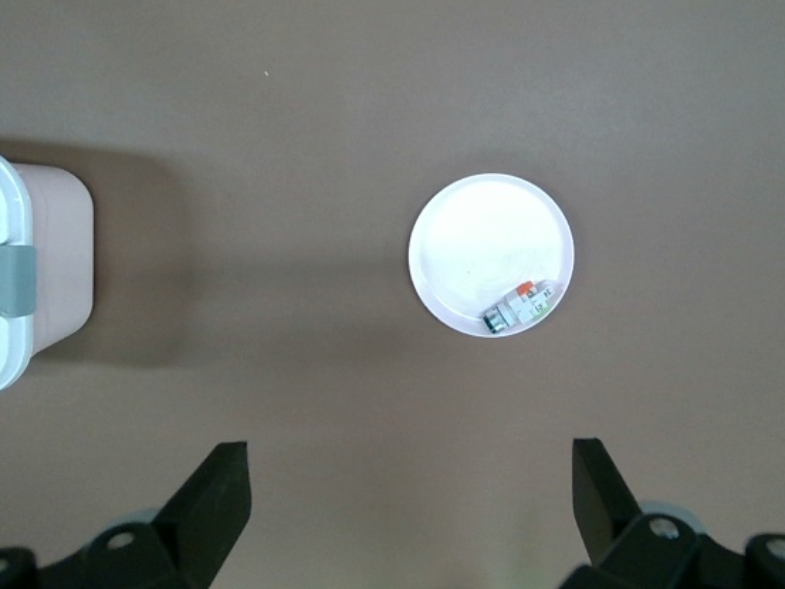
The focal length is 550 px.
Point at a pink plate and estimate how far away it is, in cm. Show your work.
Position in the image: (473, 241)
Edges: (408, 255), (574, 255)
Size in pixels = 574 - 408 = 166 px
Physical size: about 18.6 cm
Distance = focal length * physical size / size in pixels = 550 * 18.6 / 166 = 61.6 cm
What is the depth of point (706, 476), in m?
0.662
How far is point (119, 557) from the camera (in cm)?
9.8
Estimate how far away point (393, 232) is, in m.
0.630
